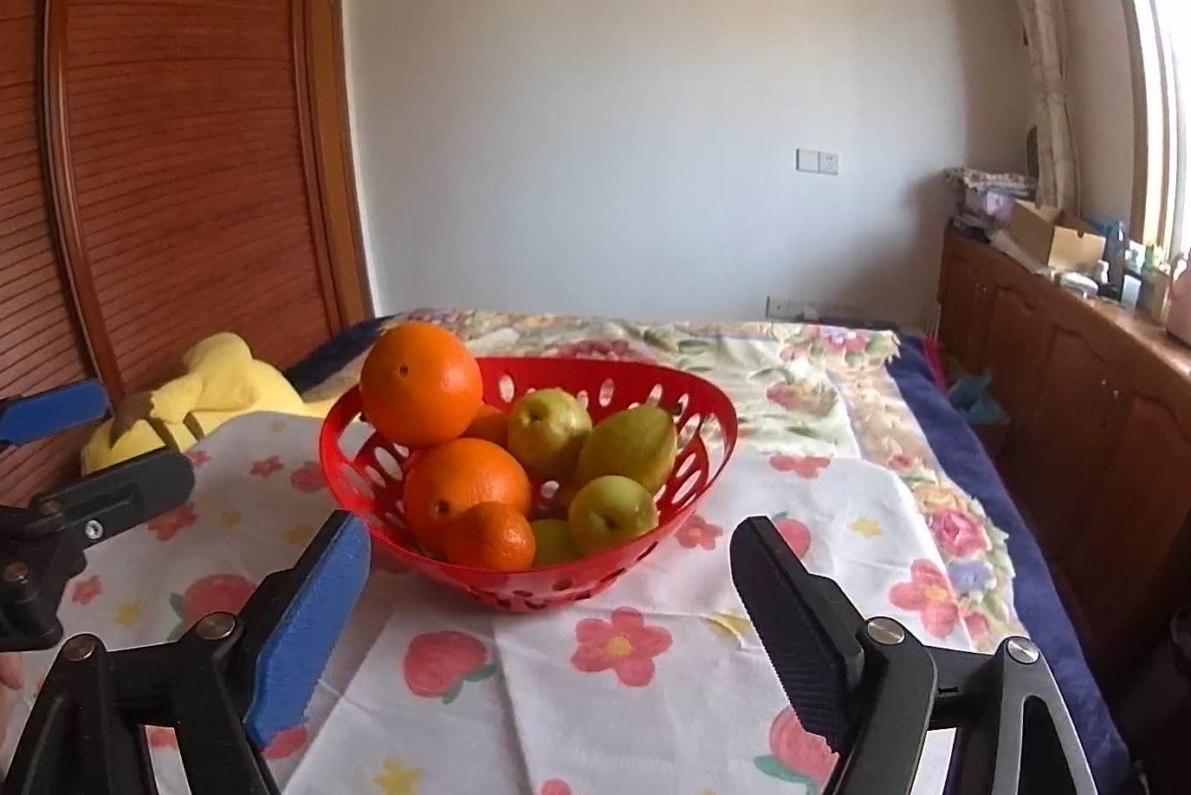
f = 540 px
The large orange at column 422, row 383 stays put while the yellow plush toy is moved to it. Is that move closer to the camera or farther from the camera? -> Closer.
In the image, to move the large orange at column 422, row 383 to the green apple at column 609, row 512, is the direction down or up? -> Down.
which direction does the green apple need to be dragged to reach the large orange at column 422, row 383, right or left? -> Left.
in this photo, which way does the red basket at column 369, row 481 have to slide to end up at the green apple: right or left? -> Right.
